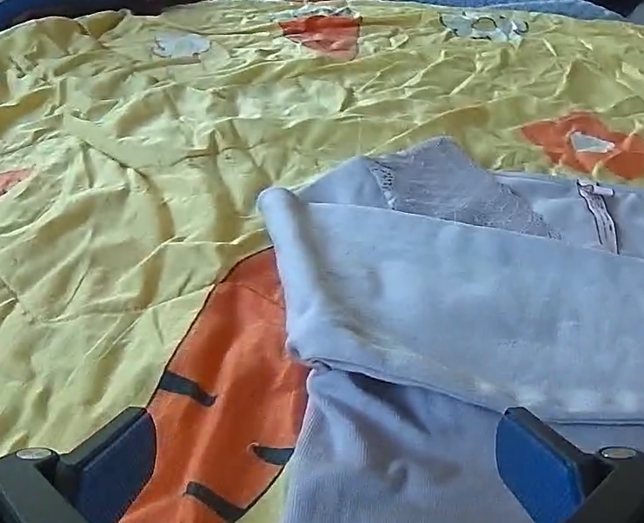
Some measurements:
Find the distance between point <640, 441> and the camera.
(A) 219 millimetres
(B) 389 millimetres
A
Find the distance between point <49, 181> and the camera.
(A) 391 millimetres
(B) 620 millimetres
A
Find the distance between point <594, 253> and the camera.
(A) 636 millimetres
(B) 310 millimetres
B
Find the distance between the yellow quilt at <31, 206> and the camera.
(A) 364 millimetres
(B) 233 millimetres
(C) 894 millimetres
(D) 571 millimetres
A
